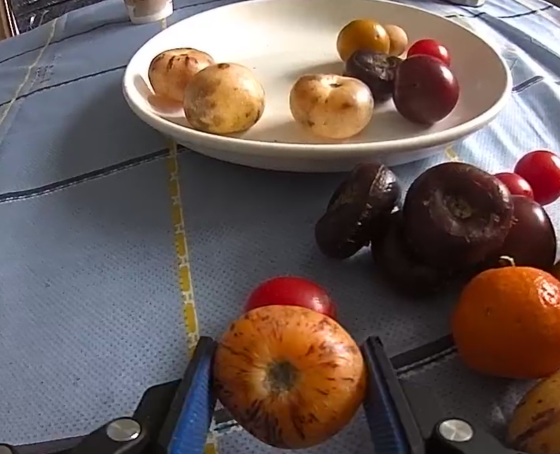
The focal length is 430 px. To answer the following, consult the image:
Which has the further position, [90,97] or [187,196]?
[90,97]

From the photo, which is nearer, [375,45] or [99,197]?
[99,197]

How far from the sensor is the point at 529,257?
0.146 meters

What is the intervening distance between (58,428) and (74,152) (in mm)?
189

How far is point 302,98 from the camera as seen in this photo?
0.710 ft

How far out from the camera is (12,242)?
210 millimetres

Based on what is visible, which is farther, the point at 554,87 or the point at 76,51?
the point at 76,51

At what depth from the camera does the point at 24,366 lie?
0.515 ft

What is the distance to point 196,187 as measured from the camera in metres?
0.228

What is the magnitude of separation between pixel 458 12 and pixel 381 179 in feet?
1.270

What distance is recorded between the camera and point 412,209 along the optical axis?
0.498 feet

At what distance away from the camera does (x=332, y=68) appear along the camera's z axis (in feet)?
0.996

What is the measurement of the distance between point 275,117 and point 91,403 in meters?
0.187

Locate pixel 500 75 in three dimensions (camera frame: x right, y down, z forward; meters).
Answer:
(0.140, -0.099, 0.239)

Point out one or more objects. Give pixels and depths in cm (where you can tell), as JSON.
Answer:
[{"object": "red tomato", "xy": [291, 293], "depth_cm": 14.3}, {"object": "streaked orange fruit", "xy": [288, 377], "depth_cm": 10.1}, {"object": "white bowl", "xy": [491, 90]}]

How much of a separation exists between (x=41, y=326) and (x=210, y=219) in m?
0.097

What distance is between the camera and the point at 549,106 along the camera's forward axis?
0.882ft

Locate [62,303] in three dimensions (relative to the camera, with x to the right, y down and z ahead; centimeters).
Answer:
(-10.1, 3.5, 18.0)
